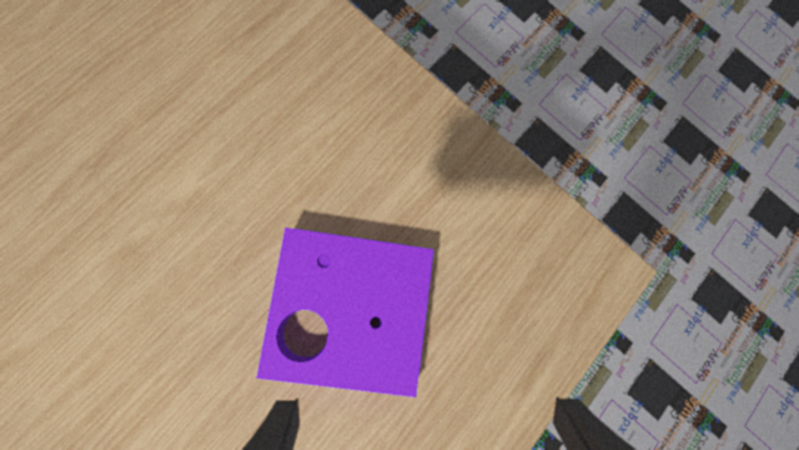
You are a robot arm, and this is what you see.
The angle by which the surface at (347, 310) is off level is 0 degrees.
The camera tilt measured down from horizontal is 78 degrees.
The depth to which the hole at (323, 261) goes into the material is 0.3 centimeters.
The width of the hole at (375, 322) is 0.8 centimeters.
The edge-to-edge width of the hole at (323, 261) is 0.9 centimeters.
